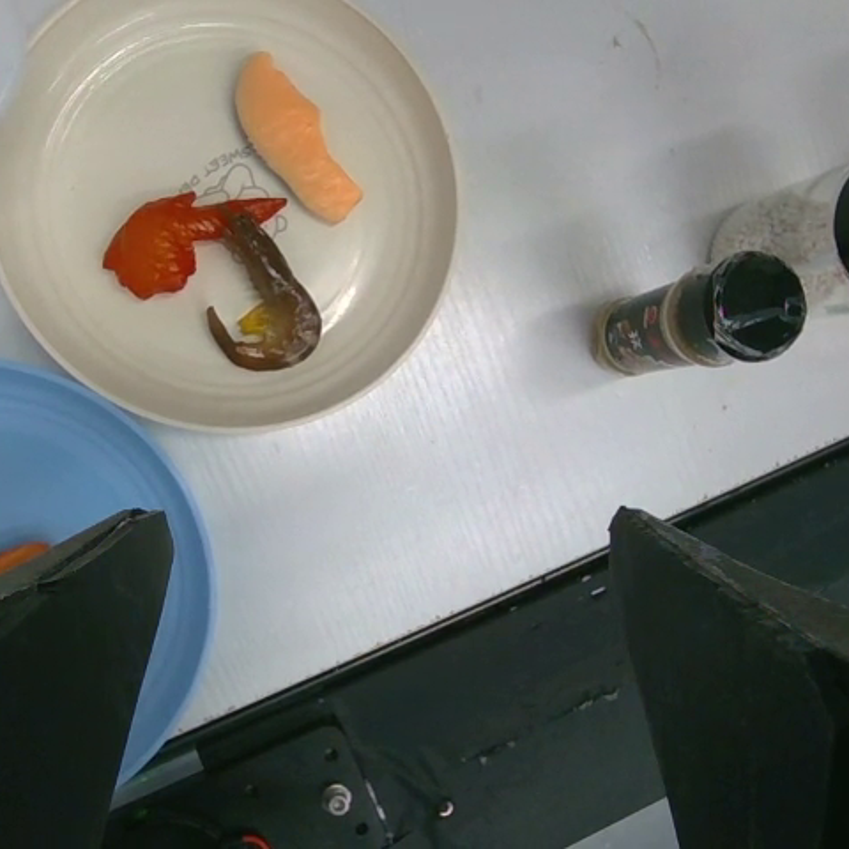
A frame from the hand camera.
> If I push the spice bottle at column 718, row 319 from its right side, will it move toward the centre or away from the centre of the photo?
Toward the centre
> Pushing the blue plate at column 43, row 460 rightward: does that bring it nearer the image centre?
Yes
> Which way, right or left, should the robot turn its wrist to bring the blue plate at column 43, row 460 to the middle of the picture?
Left
